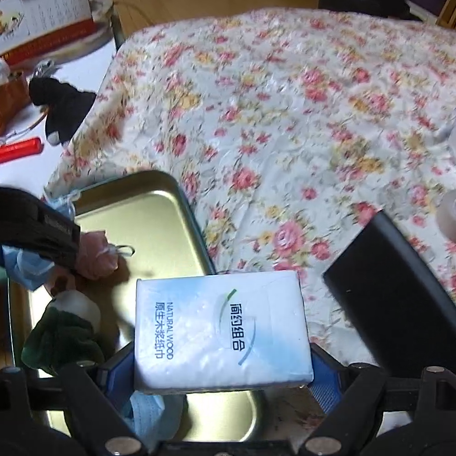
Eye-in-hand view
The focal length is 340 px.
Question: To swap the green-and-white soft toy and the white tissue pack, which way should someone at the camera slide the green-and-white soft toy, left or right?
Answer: right

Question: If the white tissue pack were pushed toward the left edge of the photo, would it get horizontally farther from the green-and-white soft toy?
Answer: no

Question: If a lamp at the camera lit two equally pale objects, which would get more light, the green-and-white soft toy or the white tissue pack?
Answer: the white tissue pack

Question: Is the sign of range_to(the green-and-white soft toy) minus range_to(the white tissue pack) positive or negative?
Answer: positive

